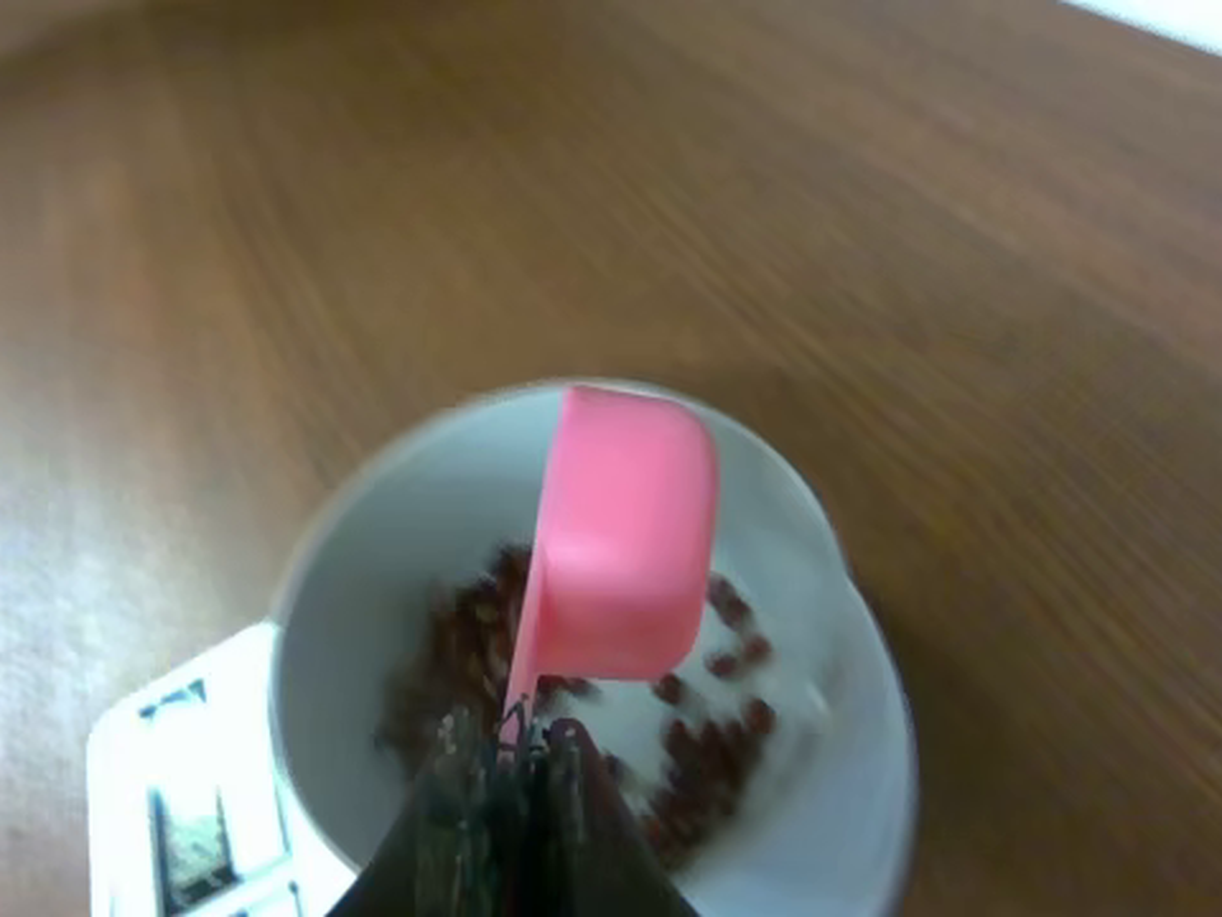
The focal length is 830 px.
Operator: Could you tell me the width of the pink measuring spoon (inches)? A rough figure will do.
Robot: 1 inch
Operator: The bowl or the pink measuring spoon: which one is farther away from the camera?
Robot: the bowl
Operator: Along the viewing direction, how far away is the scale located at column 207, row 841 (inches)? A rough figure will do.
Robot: 9 inches
